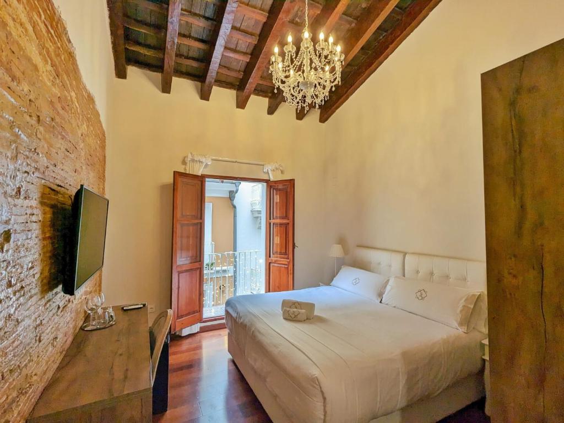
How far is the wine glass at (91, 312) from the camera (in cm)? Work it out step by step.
Endpoints: (94, 294), (89, 330)
True span ~ 25.0 cm
Apparent span = sqrt((94 - 89)**2 + (330 - 294)**2) = 36 px
Focal length ~ 260 px
Depth = focal length * true span / apparent span = 260 * 25.0 / 36 = 180.6 cm
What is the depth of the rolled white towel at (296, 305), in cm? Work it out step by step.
Endpoints: (281, 306), (314, 311)
True span ~ 30.6 cm
Apparent span = sqrt((314 - 281)**2 + (311 - 306)**2) = 33 px
Depth = focal length * true span / apparent span = 260 * 30.6 / 33 = 241.1 cm
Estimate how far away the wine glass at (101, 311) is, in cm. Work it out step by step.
Endpoints: (98, 294), (104, 326)
True span ~ 22.5 cm
Apparent span = sqrt((104 - 98)**2 + (326 - 294)**2) = 33 px
Depth = focal length * true span / apparent span = 260 * 22.5 / 33 = 177.3 cm
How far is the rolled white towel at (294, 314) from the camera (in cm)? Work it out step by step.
Endpoints: (282, 313), (306, 316)
True span ~ 21.8 cm
Apparent span = sqrt((306 - 282)**2 + (316 - 313)**2) = 24 px
Depth = focal length * true span / apparent span = 260 * 21.8 / 24 = 236.2 cm
